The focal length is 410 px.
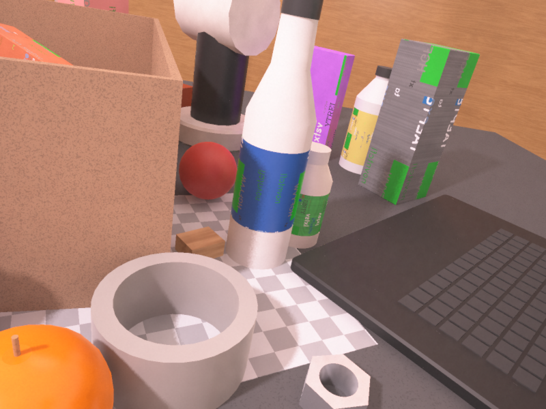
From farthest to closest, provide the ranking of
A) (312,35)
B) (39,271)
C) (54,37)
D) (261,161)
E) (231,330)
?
(54,37), (261,161), (312,35), (39,271), (231,330)

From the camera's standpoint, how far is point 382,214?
532 millimetres

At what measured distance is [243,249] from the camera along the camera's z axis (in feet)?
1.210

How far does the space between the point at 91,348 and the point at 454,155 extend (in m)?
0.830

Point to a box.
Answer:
(415, 119)

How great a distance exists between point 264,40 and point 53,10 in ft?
0.928

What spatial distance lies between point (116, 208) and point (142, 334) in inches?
3.58

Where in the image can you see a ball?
[207,170]

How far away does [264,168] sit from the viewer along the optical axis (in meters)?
0.331

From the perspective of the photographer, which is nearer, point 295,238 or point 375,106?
point 295,238

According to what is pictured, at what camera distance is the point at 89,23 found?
1.800 ft

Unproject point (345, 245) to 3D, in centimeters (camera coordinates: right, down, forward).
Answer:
(7.5, 4.2, 41.8)

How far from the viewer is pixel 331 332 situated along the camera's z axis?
12.53 inches

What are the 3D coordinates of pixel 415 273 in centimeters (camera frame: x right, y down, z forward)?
(13.9, 6.7, 39.4)

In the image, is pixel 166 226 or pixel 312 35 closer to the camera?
pixel 166 226

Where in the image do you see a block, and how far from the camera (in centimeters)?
[200,243], 36.8 centimeters

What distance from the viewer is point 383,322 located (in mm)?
321

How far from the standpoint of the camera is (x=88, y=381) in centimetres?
17.9

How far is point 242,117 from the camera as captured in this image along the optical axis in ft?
2.294

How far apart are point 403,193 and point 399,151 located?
0.060 metres
